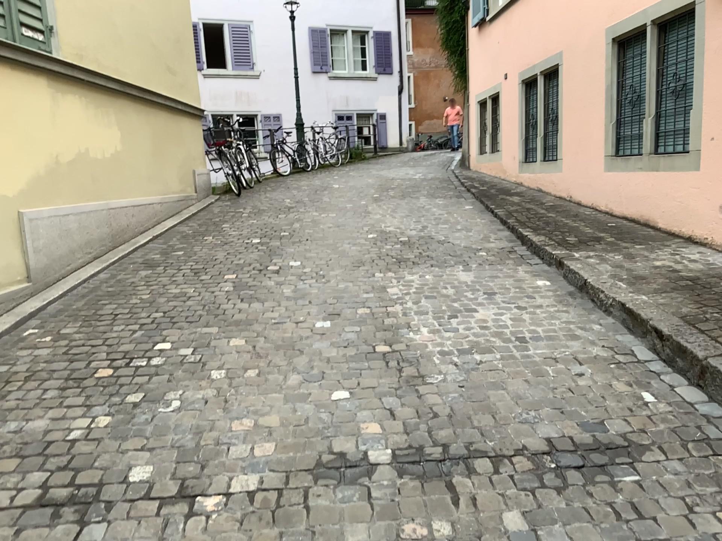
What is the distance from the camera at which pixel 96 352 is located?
11.2ft

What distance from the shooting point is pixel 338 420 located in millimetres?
2619

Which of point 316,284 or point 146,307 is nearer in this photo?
point 146,307

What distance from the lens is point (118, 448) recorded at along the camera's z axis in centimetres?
245

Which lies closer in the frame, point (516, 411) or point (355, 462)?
point (355, 462)

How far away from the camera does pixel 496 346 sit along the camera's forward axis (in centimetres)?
329

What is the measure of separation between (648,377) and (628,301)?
738 mm

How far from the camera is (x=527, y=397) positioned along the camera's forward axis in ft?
8.98

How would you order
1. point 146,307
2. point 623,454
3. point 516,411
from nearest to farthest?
point 623,454
point 516,411
point 146,307

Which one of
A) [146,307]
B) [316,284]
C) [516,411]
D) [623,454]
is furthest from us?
[316,284]

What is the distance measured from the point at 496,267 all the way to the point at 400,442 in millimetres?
2666

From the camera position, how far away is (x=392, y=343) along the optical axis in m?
3.39

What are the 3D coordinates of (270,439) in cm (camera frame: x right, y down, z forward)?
(-35, 70, 248)

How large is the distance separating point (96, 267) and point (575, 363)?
12.3 ft

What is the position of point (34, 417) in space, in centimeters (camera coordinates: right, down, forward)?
(-146, 66, 272)

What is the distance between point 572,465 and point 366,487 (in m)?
0.78

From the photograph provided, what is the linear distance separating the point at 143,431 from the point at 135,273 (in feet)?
8.38

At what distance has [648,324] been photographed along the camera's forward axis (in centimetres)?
325

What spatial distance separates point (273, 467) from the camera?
230 centimetres

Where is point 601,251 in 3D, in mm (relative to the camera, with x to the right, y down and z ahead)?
(1972, -160, 4816)

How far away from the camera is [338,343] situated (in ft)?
11.2

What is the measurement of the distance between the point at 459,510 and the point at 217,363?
1646 mm
